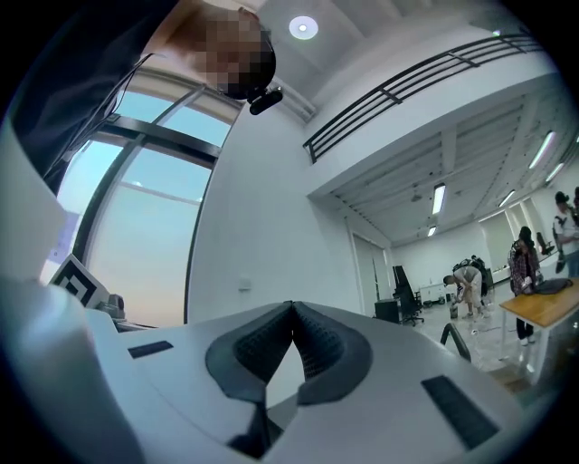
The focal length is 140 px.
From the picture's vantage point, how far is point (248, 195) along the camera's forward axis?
1186 mm

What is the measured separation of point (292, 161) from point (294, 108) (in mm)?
1834

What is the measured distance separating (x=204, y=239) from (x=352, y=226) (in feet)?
9.00

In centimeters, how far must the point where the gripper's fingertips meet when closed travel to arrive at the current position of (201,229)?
95.6

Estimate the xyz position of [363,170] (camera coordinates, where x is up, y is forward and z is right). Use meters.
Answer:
(0.739, 1.414, 0.831)

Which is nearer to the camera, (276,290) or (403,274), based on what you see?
(276,290)

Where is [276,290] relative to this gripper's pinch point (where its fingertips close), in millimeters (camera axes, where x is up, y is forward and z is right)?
(-419, 974, -126)

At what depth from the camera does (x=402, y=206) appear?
8.324 feet

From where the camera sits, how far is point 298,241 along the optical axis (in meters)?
1.45

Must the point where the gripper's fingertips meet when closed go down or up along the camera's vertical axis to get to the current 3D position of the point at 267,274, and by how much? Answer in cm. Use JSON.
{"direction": "down", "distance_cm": 27.7}

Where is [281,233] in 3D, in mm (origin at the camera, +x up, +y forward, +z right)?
(4, 1318, -103)

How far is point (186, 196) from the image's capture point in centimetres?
107.7

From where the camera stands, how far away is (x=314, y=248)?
5.227ft

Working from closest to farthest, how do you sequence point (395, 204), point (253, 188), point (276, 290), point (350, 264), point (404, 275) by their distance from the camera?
1. point (276, 290)
2. point (253, 188)
3. point (350, 264)
4. point (395, 204)
5. point (404, 275)

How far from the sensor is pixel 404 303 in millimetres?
3114

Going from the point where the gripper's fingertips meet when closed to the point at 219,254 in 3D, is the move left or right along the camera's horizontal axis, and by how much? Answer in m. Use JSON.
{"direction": "left", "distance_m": 0.498}

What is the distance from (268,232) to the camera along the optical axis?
47.68 inches

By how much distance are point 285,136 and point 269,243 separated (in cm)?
192.9

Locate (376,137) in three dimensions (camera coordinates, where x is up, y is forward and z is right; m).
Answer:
(1.032, 1.141, 0.903)

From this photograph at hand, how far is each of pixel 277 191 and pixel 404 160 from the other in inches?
71.81

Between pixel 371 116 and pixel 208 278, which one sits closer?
pixel 208 278

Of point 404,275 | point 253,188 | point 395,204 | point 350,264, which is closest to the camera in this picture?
point 253,188

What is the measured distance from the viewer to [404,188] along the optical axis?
2.00m

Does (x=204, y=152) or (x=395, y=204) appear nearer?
(x=204, y=152)

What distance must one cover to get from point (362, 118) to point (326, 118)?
38.96 inches

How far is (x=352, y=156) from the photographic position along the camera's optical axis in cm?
135.3

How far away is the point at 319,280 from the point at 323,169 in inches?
54.92
